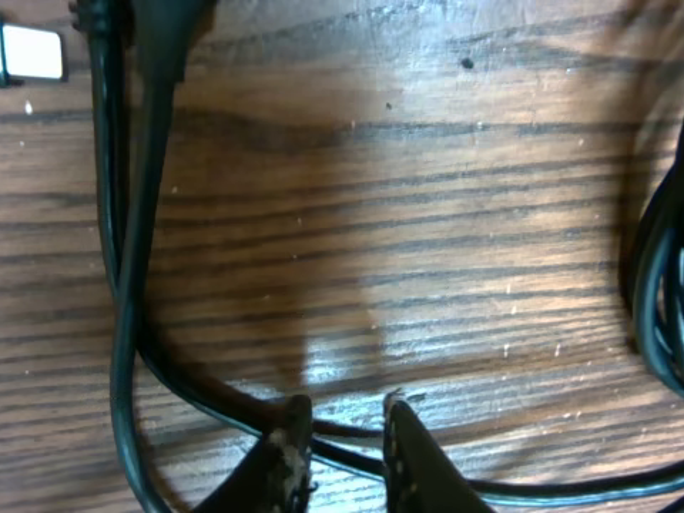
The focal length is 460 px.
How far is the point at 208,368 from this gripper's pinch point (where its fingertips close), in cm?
3.2

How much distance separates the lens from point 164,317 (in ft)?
0.30

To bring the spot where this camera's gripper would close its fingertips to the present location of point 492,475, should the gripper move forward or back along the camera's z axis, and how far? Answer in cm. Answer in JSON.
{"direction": "forward", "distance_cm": 2.1}

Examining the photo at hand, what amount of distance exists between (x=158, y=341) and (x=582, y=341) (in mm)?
94

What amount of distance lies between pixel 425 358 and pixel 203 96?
0.228ft

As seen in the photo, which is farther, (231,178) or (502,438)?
(502,438)

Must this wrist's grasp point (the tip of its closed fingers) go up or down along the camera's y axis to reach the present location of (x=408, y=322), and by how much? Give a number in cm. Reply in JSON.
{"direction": "up", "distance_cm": 2.0}

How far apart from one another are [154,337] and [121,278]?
0.01 metres

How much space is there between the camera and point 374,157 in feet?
0.28

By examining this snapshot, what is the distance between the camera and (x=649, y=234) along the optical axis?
0.09 m

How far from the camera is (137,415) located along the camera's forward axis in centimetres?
10.0

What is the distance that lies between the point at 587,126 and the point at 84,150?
0.09m

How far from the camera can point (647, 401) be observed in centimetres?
11.4

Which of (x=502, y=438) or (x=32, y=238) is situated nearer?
(x=32, y=238)

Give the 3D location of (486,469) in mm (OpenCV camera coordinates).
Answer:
(37, 54, 116)

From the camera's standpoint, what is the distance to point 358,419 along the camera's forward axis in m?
0.11

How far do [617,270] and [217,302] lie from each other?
8.7cm

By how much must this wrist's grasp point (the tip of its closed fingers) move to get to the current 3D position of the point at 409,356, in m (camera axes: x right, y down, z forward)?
(0.013, -0.012, 0.007)

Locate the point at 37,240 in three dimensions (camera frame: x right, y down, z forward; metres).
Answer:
(-0.056, -0.003, 0.085)

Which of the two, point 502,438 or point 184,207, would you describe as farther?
point 502,438

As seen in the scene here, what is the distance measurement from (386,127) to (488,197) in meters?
0.03

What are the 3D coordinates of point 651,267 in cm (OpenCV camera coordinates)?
(6.2, 0.2, 9.1)

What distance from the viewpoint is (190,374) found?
0.10m

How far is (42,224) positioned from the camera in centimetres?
8.5

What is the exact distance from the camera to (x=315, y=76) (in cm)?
8.1
